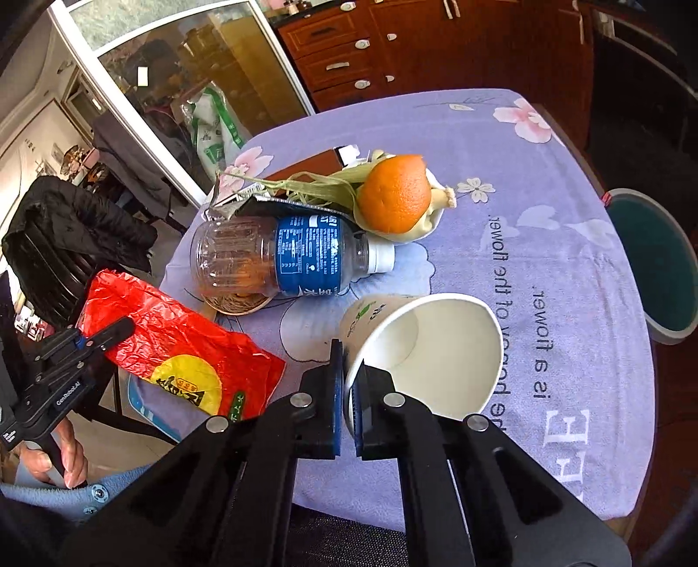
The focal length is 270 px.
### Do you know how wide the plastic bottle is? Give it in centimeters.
5.9 cm

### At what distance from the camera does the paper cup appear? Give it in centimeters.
15.0 cm

